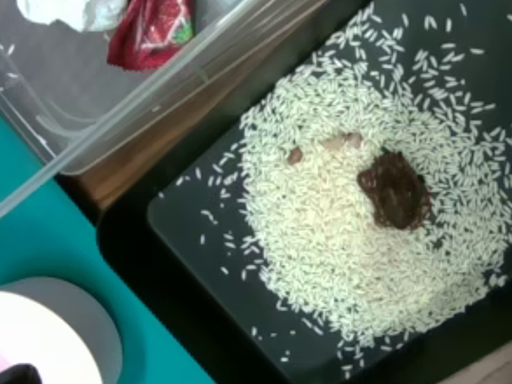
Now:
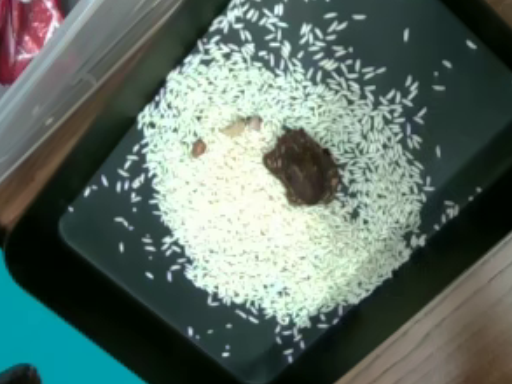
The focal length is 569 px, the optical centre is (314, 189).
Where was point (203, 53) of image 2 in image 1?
[316, 65]
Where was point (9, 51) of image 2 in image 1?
[136, 39]
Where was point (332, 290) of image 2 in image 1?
[402, 315]
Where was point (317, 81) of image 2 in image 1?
[423, 108]
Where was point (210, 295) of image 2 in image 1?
[280, 300]
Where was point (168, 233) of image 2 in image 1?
[250, 233]
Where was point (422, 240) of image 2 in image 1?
[501, 280]
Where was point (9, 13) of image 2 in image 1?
[143, 3]
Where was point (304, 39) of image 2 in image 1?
[418, 65]
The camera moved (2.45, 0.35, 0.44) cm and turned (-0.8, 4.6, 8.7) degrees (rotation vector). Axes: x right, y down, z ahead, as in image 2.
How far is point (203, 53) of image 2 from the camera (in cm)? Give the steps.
In image 1: (316, 65)
Lens distortion: small
Without the rotation = (316, 65) rotated by (0.8, -4.6, -8.7) degrees = (251, 61)
Parallax in x = 251 - 203 = 48 px
Pixels from centre = 251 - 314 = -63 px
Depth = (focal length * move right - pixels from centre * move ahead) / parallax = (569 * 2.45 - (-63) * 0.44) / 48 = (1394.05 - (-27.72)) / 48 = 1421.77 / 48 = 29.6 cm
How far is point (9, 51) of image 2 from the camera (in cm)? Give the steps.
In image 1: (136, 39)
Lens distortion: small
Without the rotation = (136, 39) rotated by (0.8, -4.6, -8.7) degrees = (62, 59)
Parallax in x = 62 - 9 = 53 px
Pixels from centre = 62 - 314 = -252 px
Depth = (focal length * move right - pixels from centre * move ahead) / parallax = (569 * 2.45 - (-252) * 0.44) / 53 = (1394.05 - (-110.88)) / 53 = 1504.93 / 53 = 28.4 cm
